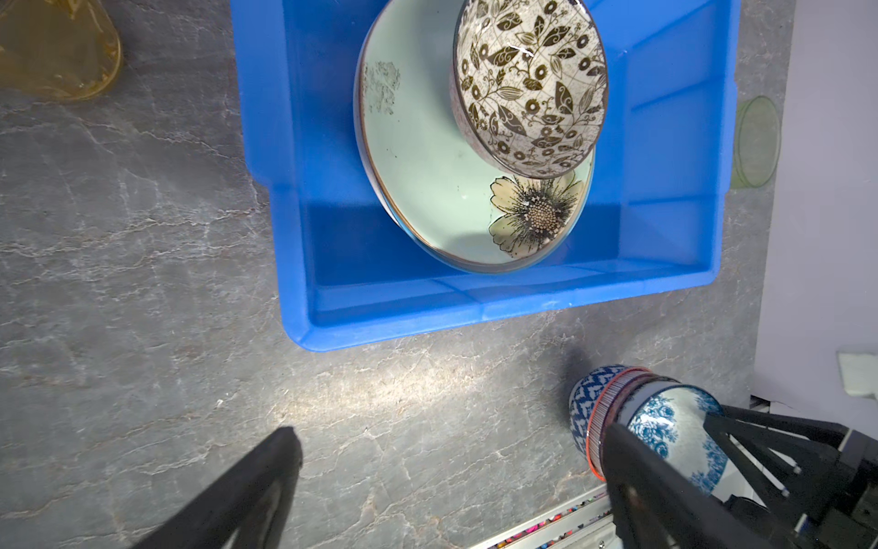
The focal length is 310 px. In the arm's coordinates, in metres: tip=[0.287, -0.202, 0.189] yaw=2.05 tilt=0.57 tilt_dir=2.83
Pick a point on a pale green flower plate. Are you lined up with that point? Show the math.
Pale green flower plate: pixel (428, 190)
Where the gripper would land: (350, 320)
Offset right in the picture ≈ 0.050 m
Offset up in the picture ≈ 0.096 m
Picture right, in the arm's axes = (cos(yaw), sin(yaw)) = (cos(2.05), sin(2.05)) = (-0.461, 0.887)
Picture up, in the arm's axes = (-sin(yaw), cos(yaw)) = (-0.887, -0.461)
Move = offset right × picture right + offset up × picture up = 0.050 × (-0.461, 0.887) + 0.096 × (-0.887, -0.461) = (-0.108, 0.000) m
New position = tip + move = (0.287, -0.202) + (-0.108, 0.000) = (0.179, -0.202) m
Distance to move = √((-0.108)² + 0.000²) = 0.108 m
Lined up (within 0.02 m)? 0.108 ≥ 0.02, so no
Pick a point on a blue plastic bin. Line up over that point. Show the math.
Blue plastic bin: pixel (474, 313)
Where the gripper would land: (350, 320)
Offset right in the picture ≈ 0.058 m
Offset up in the picture ≈ 0.019 m
Picture right, in the arm's axes = (cos(yaw), sin(yaw)) = (cos(2.05), sin(2.05)) = (-0.461, 0.887)
Picture up, in the arm's axes = (-sin(yaw), cos(yaw)) = (-0.887, -0.461)
Move = offset right × picture right + offset up × picture up = 0.058 × (-0.461, 0.887) + 0.019 × (-0.887, -0.461) = (-0.044, 0.043) m
New position = tip + move = (0.287, -0.202) + (-0.044, 0.043) = (0.243, -0.159) m
Distance to move = √((-0.044)² + 0.043²) = 0.062 m
Lined up before the move (within 0.02 m)? 0.062 ≥ 0.02, so no
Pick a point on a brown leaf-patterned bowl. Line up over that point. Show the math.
Brown leaf-patterned bowl: pixel (527, 85)
Where the gripper would land: (350, 320)
Offset right in the picture ≈ 0.122 m
Offset up in the picture ≈ 0.169 m
Picture right, in the arm's axes = (cos(yaw), sin(yaw)) = (cos(2.05), sin(2.05)) = (-0.461, 0.887)
Picture up, in the arm's axes = (-sin(yaw), cos(yaw)) = (-0.887, -0.461)
Move = offset right × picture right + offset up × picture up = 0.122 × (-0.461, 0.887) + 0.169 × (-0.887, -0.461) = (-0.206, 0.030) m
New position = tip + move = (0.287, -0.202) + (-0.206, 0.030) = (0.081, -0.172) m
Distance to move = √((-0.206)² + 0.030²) = 0.208 m
Lined up before the move (within 0.02 m)? 0.208 ≥ 0.02, so no
